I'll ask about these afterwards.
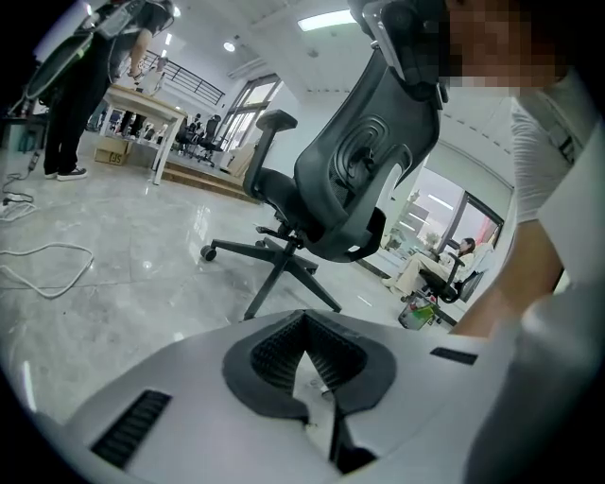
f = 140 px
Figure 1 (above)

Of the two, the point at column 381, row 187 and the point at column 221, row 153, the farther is the point at column 221, row 153.
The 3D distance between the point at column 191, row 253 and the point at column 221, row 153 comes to 383.0 centimeters.
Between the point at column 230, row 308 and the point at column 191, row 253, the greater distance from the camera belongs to the point at column 191, row 253.
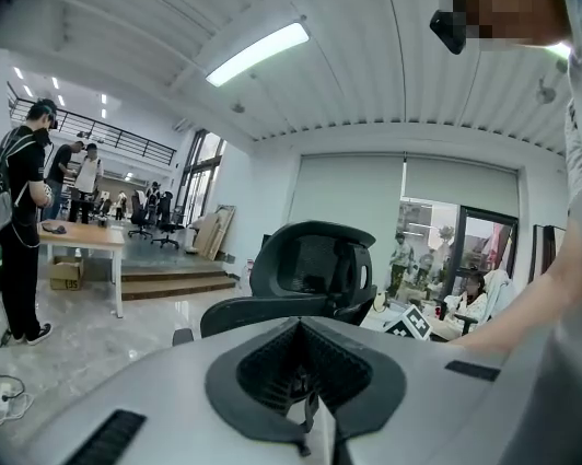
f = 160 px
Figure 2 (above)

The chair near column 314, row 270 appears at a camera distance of 34.2 centimeters.
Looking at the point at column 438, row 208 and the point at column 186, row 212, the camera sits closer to the point at column 438, row 208.
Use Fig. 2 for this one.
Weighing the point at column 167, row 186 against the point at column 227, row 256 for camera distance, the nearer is the point at column 227, row 256.
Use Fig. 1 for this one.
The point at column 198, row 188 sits 167.7 centimeters from the camera.
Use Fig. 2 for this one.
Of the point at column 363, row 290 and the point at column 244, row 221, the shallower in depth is the point at column 363, row 290.
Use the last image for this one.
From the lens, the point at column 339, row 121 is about 225.3 centimeters away.
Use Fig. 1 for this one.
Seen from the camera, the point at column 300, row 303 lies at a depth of 65.6 centimeters.
